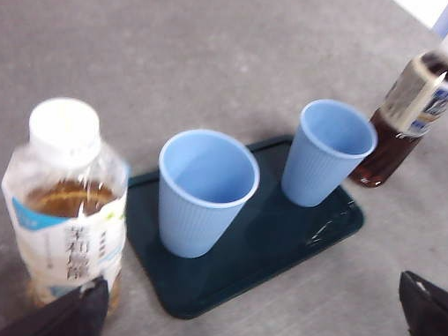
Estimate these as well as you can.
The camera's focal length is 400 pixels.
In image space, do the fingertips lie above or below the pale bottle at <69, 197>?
Below.
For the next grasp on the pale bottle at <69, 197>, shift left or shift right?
Left.
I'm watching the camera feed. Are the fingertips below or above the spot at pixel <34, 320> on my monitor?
Above.
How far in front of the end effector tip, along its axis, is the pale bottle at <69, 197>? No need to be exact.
~0.09 m.
